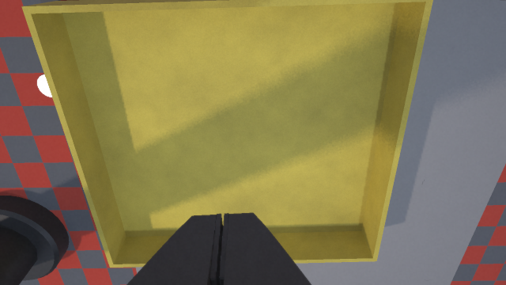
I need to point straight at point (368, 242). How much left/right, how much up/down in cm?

right: 11.6 cm, down: 14.5 cm

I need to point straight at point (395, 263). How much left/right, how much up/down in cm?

right: 16.1 cm, down: 19.8 cm

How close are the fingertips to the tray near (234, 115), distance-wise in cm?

around 15.8 cm

